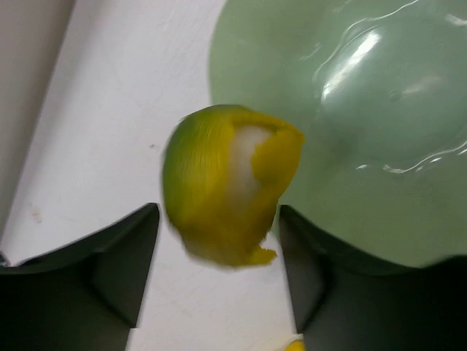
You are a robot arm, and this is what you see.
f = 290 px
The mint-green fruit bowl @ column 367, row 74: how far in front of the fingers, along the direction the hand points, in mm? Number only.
97
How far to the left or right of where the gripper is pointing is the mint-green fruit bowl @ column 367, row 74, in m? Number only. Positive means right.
0.100
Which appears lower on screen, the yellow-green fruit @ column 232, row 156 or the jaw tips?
the jaw tips
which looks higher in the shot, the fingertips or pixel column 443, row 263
the fingertips
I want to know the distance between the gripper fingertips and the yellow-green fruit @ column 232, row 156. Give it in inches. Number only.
1.9
